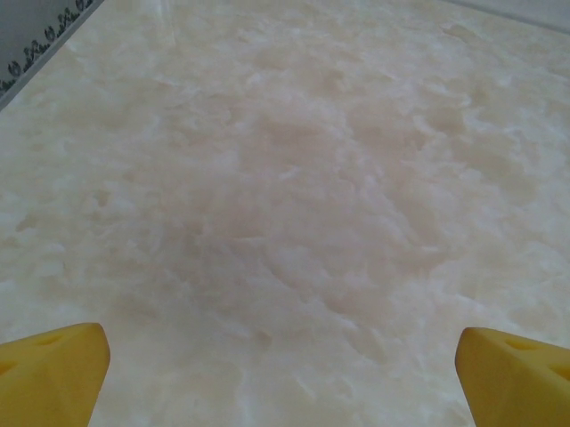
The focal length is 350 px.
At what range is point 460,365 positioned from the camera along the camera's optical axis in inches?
3.67

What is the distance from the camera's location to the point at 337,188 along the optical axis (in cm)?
26.9

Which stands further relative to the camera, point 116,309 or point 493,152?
point 493,152

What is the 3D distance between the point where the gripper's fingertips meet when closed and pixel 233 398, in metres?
0.123

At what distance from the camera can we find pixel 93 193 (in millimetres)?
245

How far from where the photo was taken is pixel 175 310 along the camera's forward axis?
0.213 m

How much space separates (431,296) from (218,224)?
0.153 metres

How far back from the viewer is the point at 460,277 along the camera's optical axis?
0.245m

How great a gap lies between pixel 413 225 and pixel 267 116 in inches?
5.81

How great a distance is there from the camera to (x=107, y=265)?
22.1cm

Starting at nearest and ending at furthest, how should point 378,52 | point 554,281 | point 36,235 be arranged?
1. point 36,235
2. point 554,281
3. point 378,52

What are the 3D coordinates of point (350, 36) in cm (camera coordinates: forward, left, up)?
(36.1, -7.4, 18.7)

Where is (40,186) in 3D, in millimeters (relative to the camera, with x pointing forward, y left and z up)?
(243, 167, 21)

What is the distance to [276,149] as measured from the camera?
0.281 metres

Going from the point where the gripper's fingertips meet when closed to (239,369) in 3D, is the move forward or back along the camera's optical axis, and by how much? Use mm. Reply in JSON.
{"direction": "forward", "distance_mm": 108}

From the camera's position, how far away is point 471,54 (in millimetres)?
370

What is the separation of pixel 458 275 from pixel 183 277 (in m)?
0.189

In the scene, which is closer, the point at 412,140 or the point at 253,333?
the point at 253,333

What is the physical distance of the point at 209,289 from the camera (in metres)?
0.222

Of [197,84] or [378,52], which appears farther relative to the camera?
[378,52]

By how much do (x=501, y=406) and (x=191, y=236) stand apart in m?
0.196

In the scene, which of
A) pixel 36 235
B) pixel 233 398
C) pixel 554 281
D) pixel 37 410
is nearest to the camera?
pixel 37 410

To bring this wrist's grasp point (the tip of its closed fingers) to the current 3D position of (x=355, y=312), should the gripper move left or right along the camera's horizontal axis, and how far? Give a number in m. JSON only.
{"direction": "right", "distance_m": 0.048}

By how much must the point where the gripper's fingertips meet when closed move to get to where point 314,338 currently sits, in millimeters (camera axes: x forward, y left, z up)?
(121, -21, -41)

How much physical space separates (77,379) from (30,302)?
15.9 cm

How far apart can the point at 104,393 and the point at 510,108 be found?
0.404 m

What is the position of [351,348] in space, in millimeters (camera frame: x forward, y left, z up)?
(214, -44, -81)
